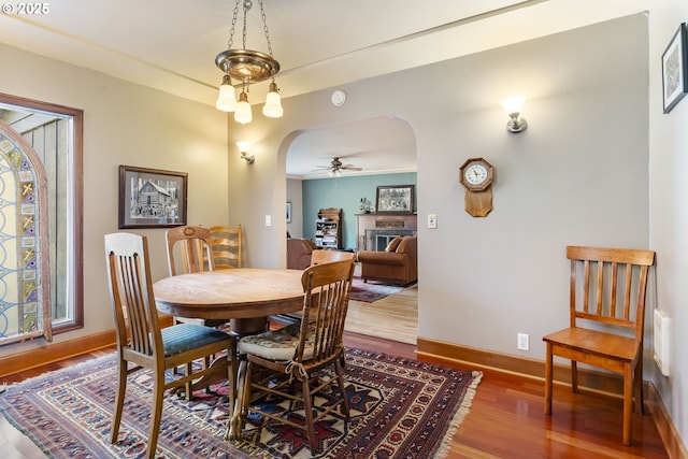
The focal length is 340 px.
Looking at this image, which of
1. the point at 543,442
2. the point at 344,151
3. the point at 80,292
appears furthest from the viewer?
the point at 344,151

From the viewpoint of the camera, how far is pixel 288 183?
35.1 ft

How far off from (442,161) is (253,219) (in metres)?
2.27

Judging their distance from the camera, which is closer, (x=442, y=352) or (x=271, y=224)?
(x=442, y=352)

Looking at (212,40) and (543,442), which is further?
(212,40)

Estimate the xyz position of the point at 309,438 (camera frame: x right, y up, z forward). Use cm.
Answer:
(-17, -102, 166)

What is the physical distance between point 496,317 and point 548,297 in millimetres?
398

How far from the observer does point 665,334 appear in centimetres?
177

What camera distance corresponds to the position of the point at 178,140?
369 centimetres

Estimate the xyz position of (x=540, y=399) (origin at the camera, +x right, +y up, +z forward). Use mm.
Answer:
(1275, -1103, 2211)

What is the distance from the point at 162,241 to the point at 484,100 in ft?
10.9

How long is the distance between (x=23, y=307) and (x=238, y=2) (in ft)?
9.32

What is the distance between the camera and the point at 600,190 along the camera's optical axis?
7.41 feet

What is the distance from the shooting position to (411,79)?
9.62 ft

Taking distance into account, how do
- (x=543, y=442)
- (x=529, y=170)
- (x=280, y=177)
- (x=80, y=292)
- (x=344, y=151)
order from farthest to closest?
(x=344, y=151)
(x=280, y=177)
(x=80, y=292)
(x=529, y=170)
(x=543, y=442)

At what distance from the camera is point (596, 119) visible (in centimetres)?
227

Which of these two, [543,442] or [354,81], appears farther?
[354,81]

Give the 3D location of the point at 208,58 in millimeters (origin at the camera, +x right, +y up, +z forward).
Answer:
(-1162, 1461, 2908)

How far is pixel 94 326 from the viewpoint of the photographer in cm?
309

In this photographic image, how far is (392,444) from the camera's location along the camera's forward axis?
1.74 metres

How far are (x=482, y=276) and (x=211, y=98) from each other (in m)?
3.34

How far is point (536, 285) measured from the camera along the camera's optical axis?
2469 millimetres

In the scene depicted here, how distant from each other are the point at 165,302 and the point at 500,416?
200 cm
